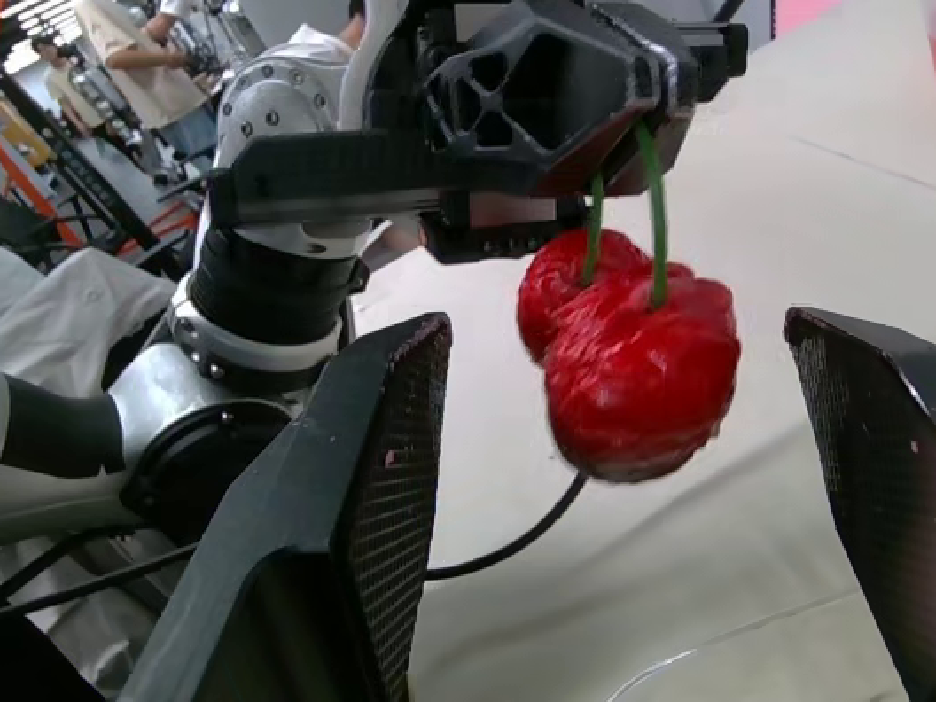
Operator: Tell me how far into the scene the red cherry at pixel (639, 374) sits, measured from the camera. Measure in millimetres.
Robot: 80 millimetres.
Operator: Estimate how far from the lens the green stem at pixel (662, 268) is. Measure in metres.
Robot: 0.092 metres.
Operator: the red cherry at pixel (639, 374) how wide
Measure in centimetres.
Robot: 2.4 centimetres.
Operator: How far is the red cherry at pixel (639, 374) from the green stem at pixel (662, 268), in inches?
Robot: 0.7 inches.
